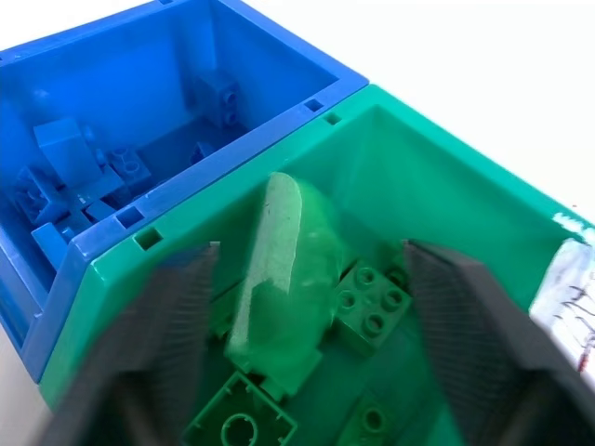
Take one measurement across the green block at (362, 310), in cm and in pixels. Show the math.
Physical size ≈ 3.4 cm
Edges: (342, 337), (388, 279)
Size in pixels = √((388 - 342)² + (337 - 279)²) = 74 px
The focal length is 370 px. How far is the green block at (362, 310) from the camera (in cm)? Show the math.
Depth = focal length × physical size / size in pixels = 370 × 3.4 / 74 = 17.0 cm
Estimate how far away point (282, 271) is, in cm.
11.5
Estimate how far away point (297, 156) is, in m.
0.138
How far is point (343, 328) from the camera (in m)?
0.165
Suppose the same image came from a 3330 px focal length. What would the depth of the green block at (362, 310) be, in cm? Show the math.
Depth = focal length × physical size / size in pixels = 3330 × 3.4 / 74 = 153.0 cm
